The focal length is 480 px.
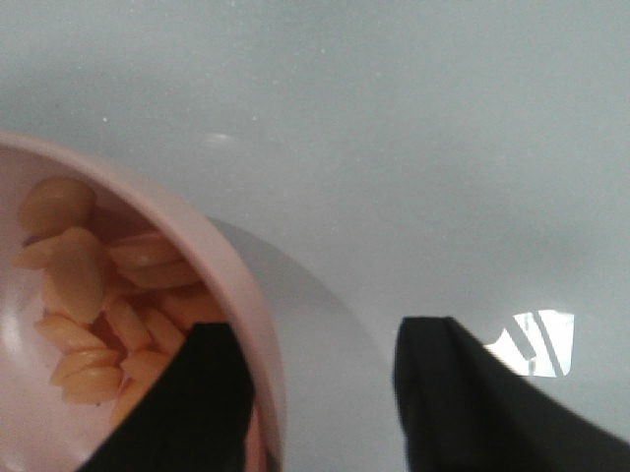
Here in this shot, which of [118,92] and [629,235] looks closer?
[629,235]

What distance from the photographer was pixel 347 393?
161mm

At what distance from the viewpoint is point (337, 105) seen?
14.7cm

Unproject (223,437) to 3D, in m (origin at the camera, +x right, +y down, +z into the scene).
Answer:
(-0.014, 0.034, 0.079)

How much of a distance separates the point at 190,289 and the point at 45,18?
0.337 feet

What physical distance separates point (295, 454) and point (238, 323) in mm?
65

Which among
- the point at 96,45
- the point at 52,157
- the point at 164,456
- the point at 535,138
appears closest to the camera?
the point at 164,456

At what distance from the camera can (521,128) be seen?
0.453 ft

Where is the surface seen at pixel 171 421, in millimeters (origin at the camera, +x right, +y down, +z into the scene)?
(-22, 31, 77)

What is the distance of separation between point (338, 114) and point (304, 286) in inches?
2.20

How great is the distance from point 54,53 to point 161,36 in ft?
0.126

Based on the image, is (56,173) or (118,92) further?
(118,92)

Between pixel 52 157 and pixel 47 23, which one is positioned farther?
pixel 47 23

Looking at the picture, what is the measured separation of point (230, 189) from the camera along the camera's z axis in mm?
157

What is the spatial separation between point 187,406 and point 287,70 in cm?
10.4

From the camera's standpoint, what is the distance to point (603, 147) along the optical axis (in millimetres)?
135

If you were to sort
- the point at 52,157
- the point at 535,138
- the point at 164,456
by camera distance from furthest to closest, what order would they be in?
1. the point at 535,138
2. the point at 52,157
3. the point at 164,456

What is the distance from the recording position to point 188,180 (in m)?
0.159

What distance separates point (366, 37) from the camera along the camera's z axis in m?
0.143

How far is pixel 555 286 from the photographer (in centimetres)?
14.3

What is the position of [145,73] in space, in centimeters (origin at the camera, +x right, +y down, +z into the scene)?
(-5.4, -4.9, 15.7)

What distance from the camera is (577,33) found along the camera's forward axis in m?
0.132

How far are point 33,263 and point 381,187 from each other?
107mm
